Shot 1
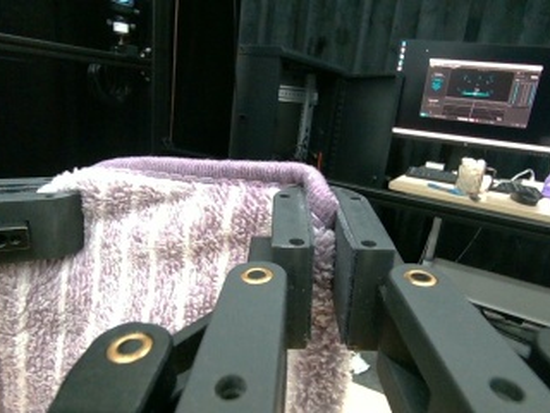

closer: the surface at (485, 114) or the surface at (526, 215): surface at (526, 215)
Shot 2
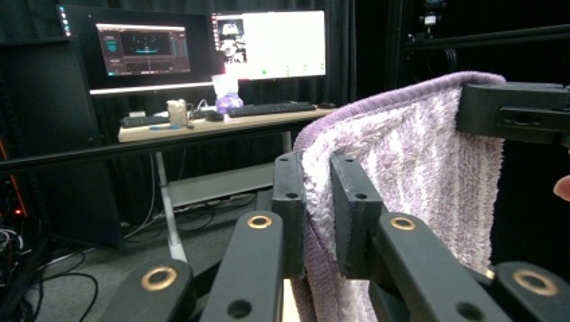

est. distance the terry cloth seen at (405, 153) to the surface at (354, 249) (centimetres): 7.1
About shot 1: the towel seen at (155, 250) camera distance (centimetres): 13.2
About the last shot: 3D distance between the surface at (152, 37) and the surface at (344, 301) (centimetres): 157.5
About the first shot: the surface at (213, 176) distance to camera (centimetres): 13.8
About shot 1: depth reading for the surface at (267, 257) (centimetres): 8.6
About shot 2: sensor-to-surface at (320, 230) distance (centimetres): 9.0
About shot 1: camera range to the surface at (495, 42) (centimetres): 166.4
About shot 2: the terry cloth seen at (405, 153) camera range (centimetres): 13.1
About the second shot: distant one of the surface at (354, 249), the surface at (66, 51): surface at (66, 51)
